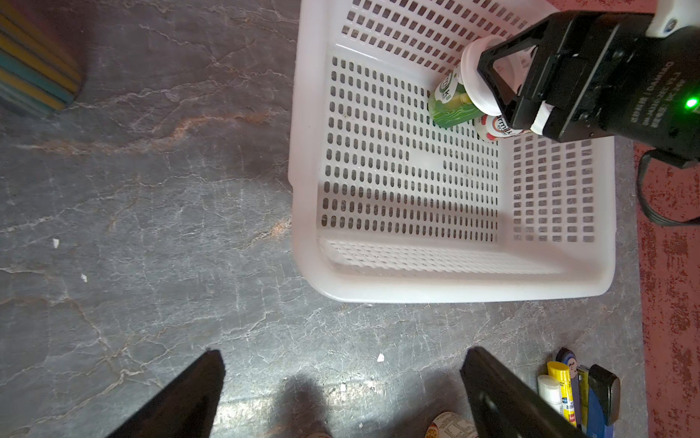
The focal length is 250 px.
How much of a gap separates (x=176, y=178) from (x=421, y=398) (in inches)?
13.06

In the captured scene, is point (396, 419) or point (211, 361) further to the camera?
point (396, 419)

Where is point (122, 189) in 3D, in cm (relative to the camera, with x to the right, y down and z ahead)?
(-17.8, -2.1, 19.1)

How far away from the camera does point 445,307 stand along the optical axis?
31.6cm

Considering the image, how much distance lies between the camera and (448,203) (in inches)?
12.51

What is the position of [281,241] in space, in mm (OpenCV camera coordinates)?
(-66, 20, 238)

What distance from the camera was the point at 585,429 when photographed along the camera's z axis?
1.221 feet

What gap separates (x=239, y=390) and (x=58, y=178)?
0.207 m

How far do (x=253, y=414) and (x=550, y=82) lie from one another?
33.4 centimetres

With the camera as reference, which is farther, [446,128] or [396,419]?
[446,128]

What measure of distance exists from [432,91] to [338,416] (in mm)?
358

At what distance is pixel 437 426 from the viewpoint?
286 millimetres

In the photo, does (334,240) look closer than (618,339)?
Yes

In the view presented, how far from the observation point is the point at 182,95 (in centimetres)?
21.2

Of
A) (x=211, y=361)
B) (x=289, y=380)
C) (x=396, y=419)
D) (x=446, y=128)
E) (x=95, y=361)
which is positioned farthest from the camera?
(x=446, y=128)

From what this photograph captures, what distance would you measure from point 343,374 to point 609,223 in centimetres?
32.4

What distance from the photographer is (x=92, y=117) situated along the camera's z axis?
18.6 cm

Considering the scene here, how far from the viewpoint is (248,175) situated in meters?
0.230

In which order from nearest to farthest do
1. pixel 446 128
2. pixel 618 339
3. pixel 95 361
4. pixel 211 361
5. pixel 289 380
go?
pixel 211 361
pixel 95 361
pixel 289 380
pixel 446 128
pixel 618 339

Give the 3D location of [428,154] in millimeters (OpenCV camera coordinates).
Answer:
(95, -73, 309)

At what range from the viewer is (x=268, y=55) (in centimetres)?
24.4

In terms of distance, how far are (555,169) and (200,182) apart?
39.9 cm

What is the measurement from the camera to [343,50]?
10.59 inches
